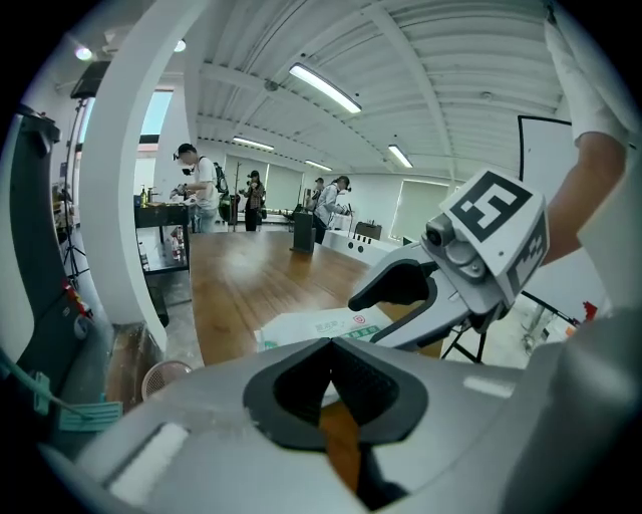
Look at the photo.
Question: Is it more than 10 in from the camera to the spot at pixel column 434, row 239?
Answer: No

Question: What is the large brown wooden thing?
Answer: A table

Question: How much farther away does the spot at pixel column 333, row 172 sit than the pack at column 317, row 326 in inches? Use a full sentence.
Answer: Measured from the camera, the spot at pixel column 333, row 172 sits behind the pack at column 317, row 326 by 200.5 in.

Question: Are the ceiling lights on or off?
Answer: On

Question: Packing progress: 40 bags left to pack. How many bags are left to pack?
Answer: 40 bags

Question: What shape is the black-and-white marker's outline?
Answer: The marker has a square outline.

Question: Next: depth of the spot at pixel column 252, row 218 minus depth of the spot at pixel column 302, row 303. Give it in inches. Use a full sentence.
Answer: The distance from the camera to the spot at pixel column 252, row 218 minus the distance to the spot at pixel column 302, row 303 comes out to 118.6 in.

